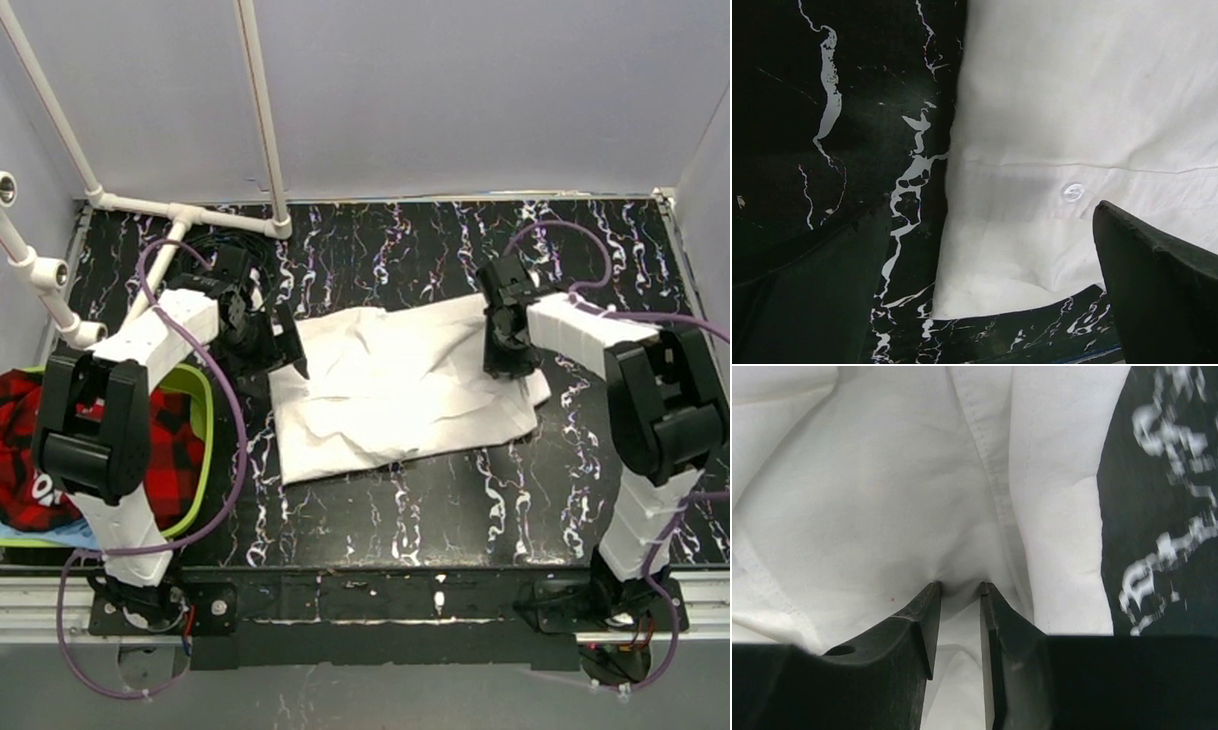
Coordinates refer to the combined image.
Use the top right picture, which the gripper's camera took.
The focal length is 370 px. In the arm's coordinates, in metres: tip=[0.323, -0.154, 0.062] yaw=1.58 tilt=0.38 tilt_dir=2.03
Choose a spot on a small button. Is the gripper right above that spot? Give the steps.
Small button: at (1073, 191)
Where the gripper would land: (968, 157)
Offset right in the image ≈ 0.054 m
Offset up in the image ≈ -0.031 m
Image right, in the arm's axes = (cos(yaw), sin(yaw)) = (cos(1.58), sin(1.58)) = (-0.009, 1.000)
Image up, in the arm's axes = (-sin(yaw), cos(yaw)) = (-1.000, -0.009)
Move = offset right × image right + offset up × image up = 0.054 × (-0.009, 1.000) + (-0.031) × (-1.000, -0.009) = (0.031, 0.054) m
New position = tip + move = (0.323, -0.154) + (0.031, 0.054) = (0.354, -0.100) m
Distance to move = √(0.031² + 0.054²) = 0.062 m
Lined up (within 0.02 m)? 0.062 ≥ 0.02, so no
